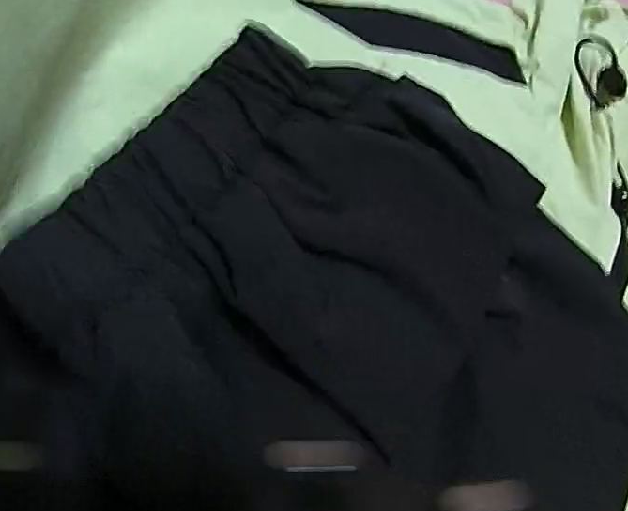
The point at <506, 118> — depth? Answer in a sentence.
Answer:
The depth is 23.0 cm.
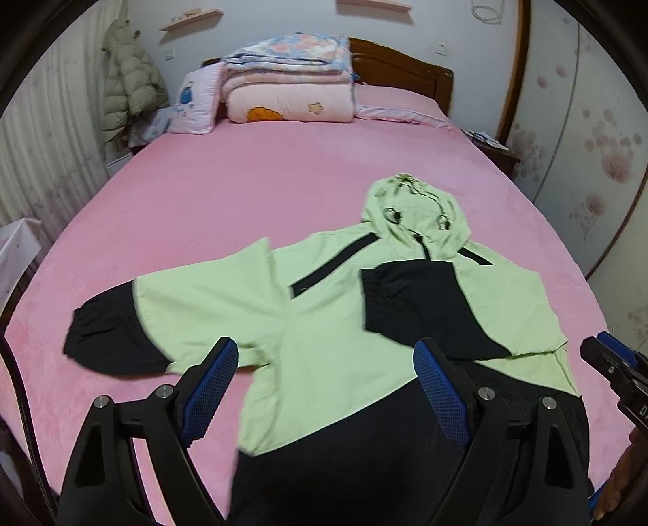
The point at <418, 443> — depth? Answer in a sentence.
Answer:
The depth is 21.8 cm.
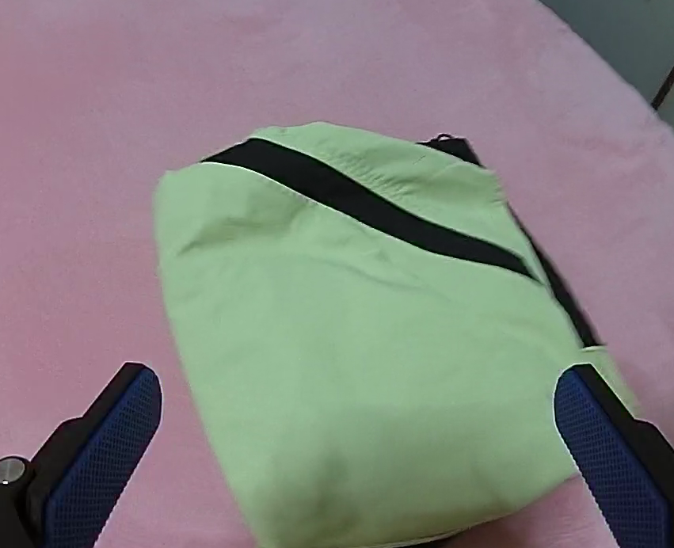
The point at <487, 529> — depth? Answer in a sentence.
Answer:
The depth is 28.1 cm.
